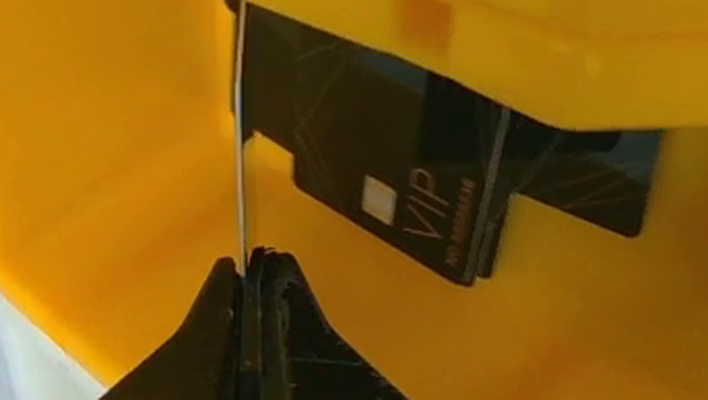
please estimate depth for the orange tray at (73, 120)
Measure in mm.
205 mm.
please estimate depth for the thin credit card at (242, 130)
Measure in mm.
241 mm.
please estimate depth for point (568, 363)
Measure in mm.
196 mm.
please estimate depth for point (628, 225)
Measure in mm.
175 mm.
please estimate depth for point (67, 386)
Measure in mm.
465 mm.
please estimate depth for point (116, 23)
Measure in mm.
204 mm.
